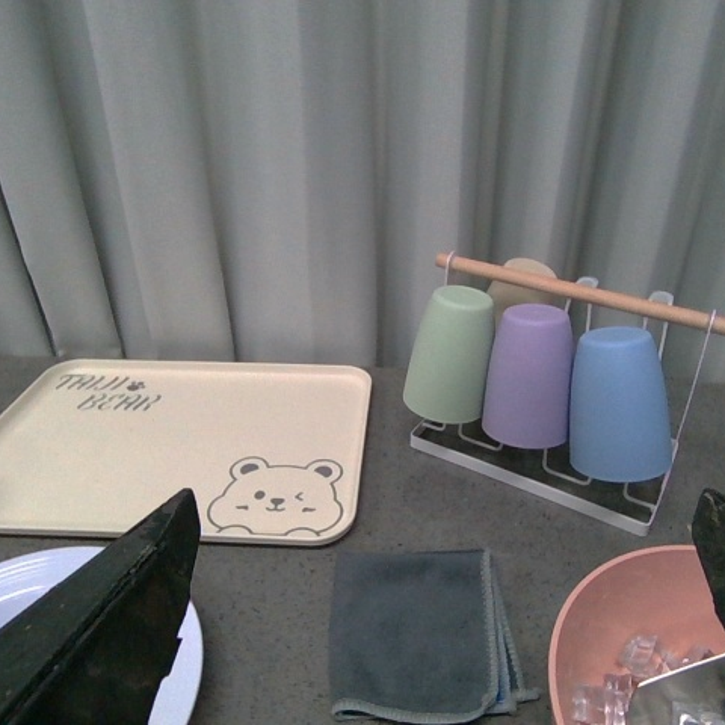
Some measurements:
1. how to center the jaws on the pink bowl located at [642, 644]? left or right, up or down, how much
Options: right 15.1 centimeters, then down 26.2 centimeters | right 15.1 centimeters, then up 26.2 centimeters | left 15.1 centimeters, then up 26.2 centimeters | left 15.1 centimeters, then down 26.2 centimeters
right 15.1 centimeters, then down 26.2 centimeters
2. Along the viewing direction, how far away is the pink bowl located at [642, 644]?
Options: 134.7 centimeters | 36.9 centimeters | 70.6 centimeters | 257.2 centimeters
36.9 centimeters
